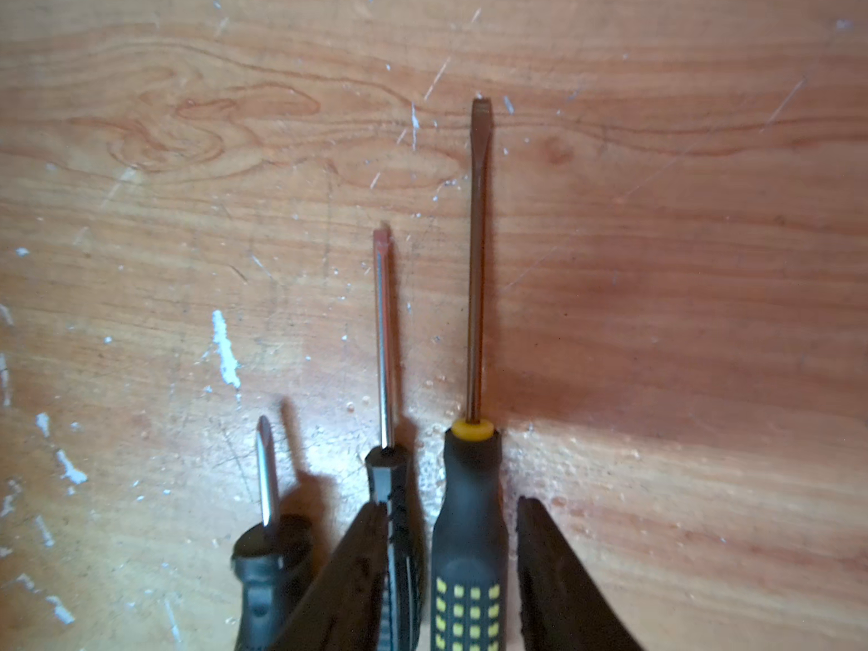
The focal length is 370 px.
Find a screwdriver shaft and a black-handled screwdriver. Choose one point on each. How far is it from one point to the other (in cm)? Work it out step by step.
Screwdriver shaft: pixel (382, 232), depth: about 12.5 cm
Black-handled screwdriver: pixel (271, 550), depth: about 12.4 cm
Offset in the image plane: about 10.5 cm
Depth offset = 12.5 - 12.4 = 0.1 cm
Straight-line distance = sqrt(offset in the image plane^2 + depth offset^2) = sqrt(10.5^2 + 0.1^2) = 10.5 cm
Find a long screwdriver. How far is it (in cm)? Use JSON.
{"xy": [468, 561], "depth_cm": 11.2}
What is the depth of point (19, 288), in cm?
14.9
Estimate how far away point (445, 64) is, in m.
0.118
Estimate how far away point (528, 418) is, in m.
0.128
